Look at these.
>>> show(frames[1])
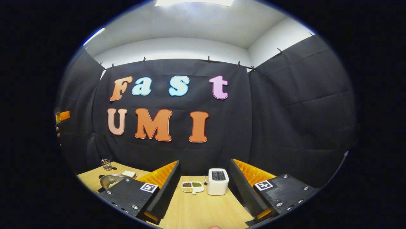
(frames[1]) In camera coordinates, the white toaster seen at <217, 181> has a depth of 45.2 centimeters.
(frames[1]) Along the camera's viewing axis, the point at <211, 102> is 87.6 centimeters out.
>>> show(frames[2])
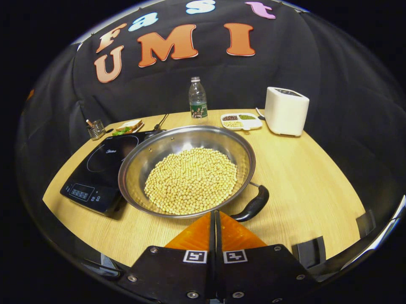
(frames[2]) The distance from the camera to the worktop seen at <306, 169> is 25.0 centimeters.
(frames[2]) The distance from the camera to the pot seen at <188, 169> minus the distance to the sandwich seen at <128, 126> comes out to -24.4 centimeters.
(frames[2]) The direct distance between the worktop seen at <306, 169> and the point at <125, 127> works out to 66.0 centimeters.
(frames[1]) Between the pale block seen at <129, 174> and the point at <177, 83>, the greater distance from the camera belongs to the point at <177, 83>.
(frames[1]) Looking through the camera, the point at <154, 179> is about 8.5 centimeters away.
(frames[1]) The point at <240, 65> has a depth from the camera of 102.6 centimeters.
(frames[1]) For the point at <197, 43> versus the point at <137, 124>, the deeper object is the point at <197, 43>.
